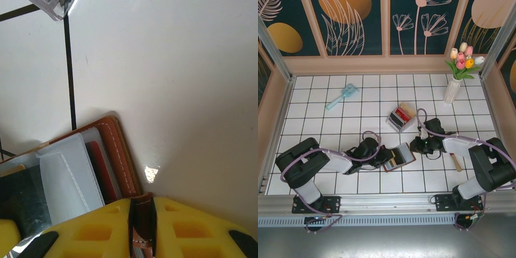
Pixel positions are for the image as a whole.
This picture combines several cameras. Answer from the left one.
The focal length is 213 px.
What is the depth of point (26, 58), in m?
0.132
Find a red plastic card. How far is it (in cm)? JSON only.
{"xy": [99, 169], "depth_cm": 10.0}
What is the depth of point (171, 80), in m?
0.081
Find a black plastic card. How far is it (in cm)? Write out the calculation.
Position in the image: (20, 201)
Edge pixels: (11, 174), (32, 235)
Size in pixels = √((32 - 11)² + (235 - 174)²) = 65 px
True size ≈ 4.2 cm
Depth = focal length × true size / size in pixels = 213 × 4.2 / 65 = 13.8 cm
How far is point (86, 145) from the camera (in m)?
0.101
